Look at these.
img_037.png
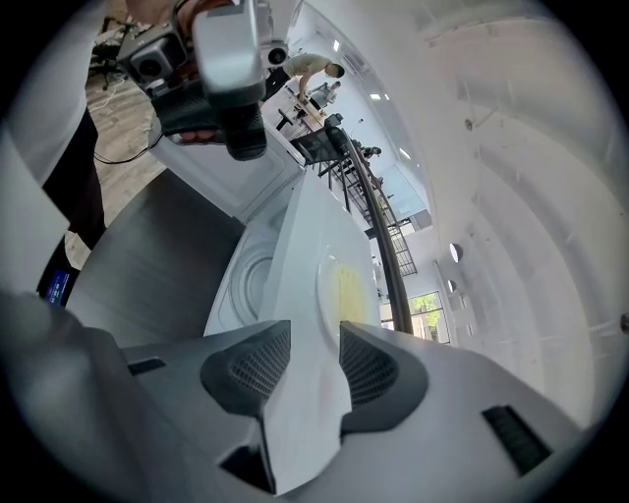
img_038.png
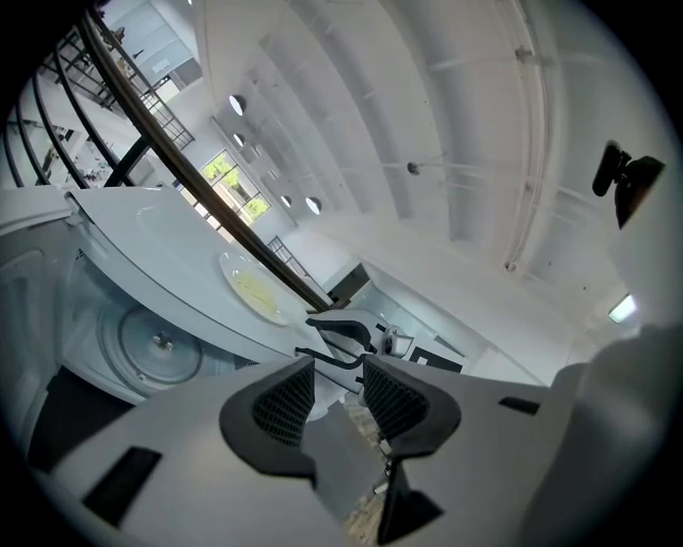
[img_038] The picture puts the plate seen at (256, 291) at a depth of 26.2cm.
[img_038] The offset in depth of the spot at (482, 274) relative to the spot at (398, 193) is -93.6cm.
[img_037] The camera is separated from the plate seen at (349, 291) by 22.4cm.
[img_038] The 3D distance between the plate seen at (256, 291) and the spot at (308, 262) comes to 510.5cm.
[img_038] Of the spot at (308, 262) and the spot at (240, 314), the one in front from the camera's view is the spot at (240, 314).
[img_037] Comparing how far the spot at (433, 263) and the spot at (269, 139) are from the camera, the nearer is the spot at (269, 139).
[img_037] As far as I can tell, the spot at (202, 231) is 31.6cm from the camera.
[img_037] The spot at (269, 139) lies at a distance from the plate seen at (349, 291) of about 30.1cm.
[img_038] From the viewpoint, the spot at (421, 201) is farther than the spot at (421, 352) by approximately 279.5cm.
